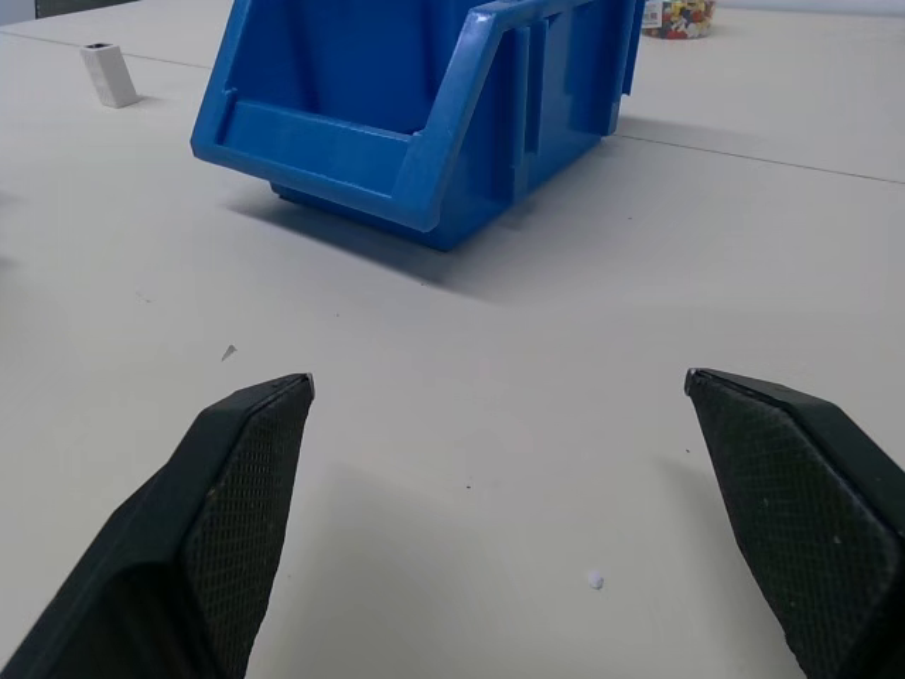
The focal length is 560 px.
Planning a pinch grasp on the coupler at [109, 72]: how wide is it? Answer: My estimate is 0.023 m.
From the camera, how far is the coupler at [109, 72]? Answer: The coupler at [109, 72] sits about 0.348 m away.
